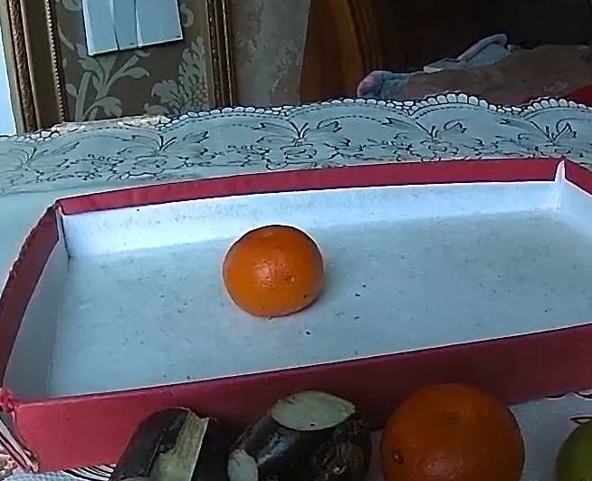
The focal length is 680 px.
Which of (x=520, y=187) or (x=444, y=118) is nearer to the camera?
(x=520, y=187)

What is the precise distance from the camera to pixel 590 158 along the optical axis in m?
0.559

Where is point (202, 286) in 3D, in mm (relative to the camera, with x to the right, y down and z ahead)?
(-45, 22, 326)

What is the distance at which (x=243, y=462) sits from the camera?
0.543 ft

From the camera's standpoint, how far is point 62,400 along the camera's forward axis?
183mm

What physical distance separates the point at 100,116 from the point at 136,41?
13.0 cm

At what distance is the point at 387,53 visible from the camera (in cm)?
134.5

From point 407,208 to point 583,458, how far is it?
238mm

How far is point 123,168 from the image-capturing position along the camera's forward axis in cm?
53.3

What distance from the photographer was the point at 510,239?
0.374 meters

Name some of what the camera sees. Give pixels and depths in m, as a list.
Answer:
- red tray (413,375): 0.209 m

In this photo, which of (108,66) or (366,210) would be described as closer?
(366,210)

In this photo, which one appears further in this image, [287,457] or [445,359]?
[445,359]

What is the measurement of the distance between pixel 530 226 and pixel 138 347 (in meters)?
0.243

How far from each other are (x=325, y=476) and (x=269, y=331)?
11.9cm

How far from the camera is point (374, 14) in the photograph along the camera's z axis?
1311mm

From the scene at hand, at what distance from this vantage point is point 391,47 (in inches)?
53.25

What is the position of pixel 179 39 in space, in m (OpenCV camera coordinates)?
(-0.180, -0.328, 1.051)
